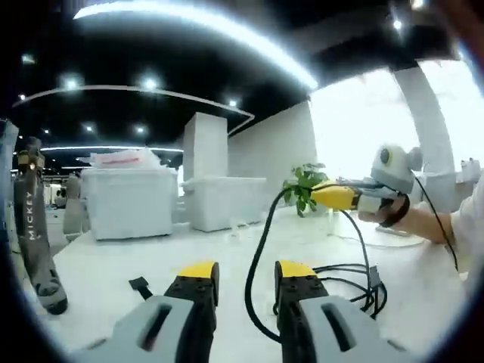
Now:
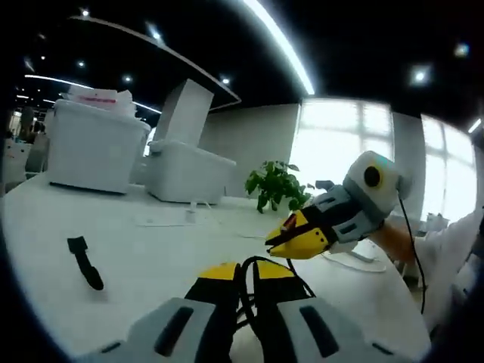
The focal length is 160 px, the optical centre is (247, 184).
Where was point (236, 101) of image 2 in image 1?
[249, 118]
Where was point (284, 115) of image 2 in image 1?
[298, 115]
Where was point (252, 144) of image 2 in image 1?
[278, 153]
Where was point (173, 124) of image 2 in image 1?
[197, 158]
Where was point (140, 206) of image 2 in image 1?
[187, 241]
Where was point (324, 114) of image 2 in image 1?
[333, 101]
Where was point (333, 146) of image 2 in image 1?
[353, 129]
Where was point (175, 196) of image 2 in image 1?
[217, 224]
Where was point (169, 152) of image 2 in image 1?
[200, 188]
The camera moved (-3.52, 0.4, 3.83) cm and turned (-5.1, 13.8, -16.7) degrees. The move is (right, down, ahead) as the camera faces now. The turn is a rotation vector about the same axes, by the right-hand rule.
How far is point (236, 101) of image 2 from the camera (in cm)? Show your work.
Match in image 1: (249, 118)
Lens distortion: too large to triangulate
Estimated depth ≈ 349.1 cm
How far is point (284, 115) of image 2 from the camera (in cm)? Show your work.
Match in image 1: (298, 115)
Lens distortion: too large to triangulate
Estimated depth ≈ 288.1 cm
